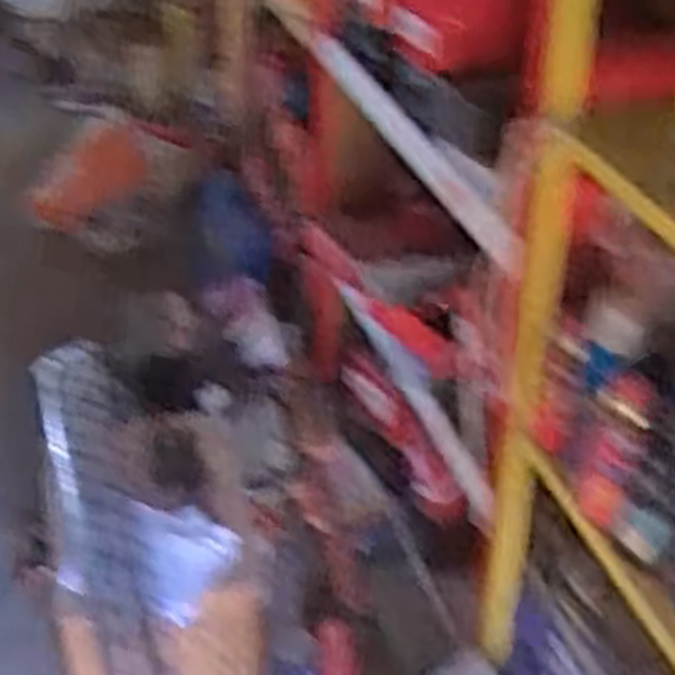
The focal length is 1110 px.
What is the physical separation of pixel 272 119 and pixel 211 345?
1.573 feet

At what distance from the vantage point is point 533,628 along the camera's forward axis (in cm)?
137.3

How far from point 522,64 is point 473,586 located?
86.5 cm

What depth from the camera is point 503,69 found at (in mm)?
1241

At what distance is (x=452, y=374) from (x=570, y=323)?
0.951 ft

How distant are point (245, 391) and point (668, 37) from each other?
102.6cm

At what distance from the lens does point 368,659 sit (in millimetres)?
1784

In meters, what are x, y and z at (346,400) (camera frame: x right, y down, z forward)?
(0.015, 0.111, 1.959)

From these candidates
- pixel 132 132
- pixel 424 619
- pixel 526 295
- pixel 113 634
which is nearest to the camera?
pixel 526 295

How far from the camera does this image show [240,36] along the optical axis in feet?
8.092

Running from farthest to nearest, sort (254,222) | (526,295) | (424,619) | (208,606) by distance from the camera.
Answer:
(254,222), (424,619), (208,606), (526,295)

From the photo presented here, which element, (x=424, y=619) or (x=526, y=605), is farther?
(x=424, y=619)

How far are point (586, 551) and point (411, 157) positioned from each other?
53.5 centimetres

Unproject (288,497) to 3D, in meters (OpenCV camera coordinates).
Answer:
(-0.085, 0.278, 1.913)

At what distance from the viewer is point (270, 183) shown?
2378 mm

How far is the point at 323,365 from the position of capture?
6.646 ft

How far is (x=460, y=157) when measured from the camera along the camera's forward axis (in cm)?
127.5

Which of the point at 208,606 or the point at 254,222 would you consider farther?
the point at 254,222

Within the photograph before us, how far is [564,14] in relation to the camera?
1.298m

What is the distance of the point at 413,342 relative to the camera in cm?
149.2

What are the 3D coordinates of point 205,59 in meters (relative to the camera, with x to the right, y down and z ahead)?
(-0.320, -0.675, 2.672)

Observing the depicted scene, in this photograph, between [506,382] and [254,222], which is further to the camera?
[254,222]

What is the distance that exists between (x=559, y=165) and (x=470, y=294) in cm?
28.8
